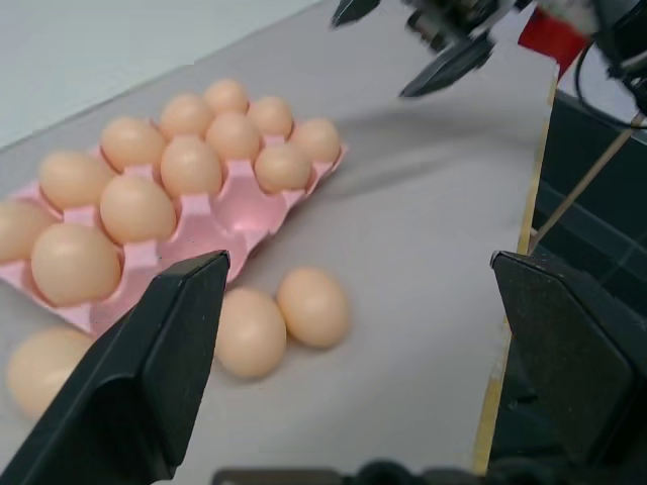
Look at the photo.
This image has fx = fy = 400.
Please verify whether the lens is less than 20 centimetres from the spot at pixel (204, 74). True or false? false
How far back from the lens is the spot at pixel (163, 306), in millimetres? It's 69 millimetres away.
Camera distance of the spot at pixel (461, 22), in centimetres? Estimated at 30 centimetres.
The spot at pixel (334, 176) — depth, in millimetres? Approximately 340 millimetres.
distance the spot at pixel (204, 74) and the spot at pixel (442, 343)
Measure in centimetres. It comes to 35 centimetres.
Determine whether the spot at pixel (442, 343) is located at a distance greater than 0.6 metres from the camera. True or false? false
